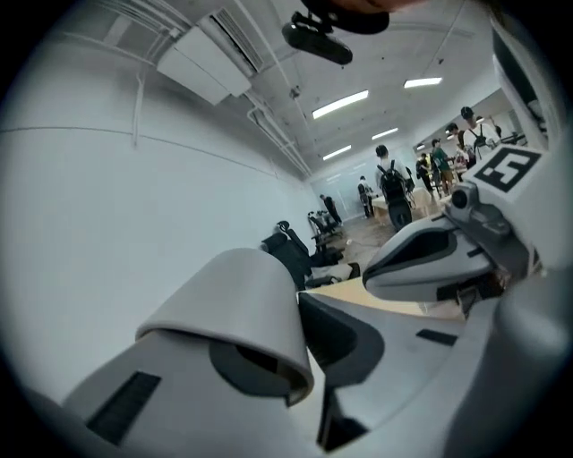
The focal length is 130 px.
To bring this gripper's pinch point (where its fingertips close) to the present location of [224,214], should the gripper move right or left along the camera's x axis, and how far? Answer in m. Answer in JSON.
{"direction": "left", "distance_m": 0.575}

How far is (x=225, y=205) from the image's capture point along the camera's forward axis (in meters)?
1.178

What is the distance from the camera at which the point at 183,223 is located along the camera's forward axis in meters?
0.757

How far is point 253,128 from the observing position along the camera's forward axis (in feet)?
8.530

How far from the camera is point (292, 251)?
1554 mm

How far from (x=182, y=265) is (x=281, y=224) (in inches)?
55.80

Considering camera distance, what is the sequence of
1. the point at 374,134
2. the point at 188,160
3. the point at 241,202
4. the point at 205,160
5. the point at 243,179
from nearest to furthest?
1. the point at 188,160
2. the point at 205,160
3. the point at 241,202
4. the point at 243,179
5. the point at 374,134

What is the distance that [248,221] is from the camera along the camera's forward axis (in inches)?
55.96

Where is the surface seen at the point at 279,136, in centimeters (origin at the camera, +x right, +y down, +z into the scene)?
(-15.9, -180.1, 231.0)

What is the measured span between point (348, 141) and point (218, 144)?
4.948 meters

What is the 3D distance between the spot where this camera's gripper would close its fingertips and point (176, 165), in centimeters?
121.1

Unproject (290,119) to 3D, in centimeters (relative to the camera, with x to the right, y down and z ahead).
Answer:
(6.3, -277.1, 284.8)

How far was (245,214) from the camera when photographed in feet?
4.657

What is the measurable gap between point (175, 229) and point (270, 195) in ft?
5.453

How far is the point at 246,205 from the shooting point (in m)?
1.489

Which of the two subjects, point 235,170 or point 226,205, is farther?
point 235,170

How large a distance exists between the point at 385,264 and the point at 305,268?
143.6 cm

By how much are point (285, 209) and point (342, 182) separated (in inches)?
128.41

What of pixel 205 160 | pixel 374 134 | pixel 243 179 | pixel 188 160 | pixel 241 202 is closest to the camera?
pixel 188 160

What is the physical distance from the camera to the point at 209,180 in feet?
3.546

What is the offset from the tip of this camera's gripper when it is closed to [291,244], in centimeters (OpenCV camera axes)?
(3.4, 13.5, 152.6)

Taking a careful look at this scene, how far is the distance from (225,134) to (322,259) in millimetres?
2116

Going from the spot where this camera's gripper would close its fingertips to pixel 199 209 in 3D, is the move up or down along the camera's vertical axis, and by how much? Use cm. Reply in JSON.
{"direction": "up", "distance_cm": 20.0}

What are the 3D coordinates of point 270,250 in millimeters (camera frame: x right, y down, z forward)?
(-186, 225, 1440)

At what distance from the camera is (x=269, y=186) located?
2299 millimetres

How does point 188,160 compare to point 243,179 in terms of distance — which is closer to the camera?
point 188,160

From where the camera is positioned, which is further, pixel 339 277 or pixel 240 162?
pixel 240 162
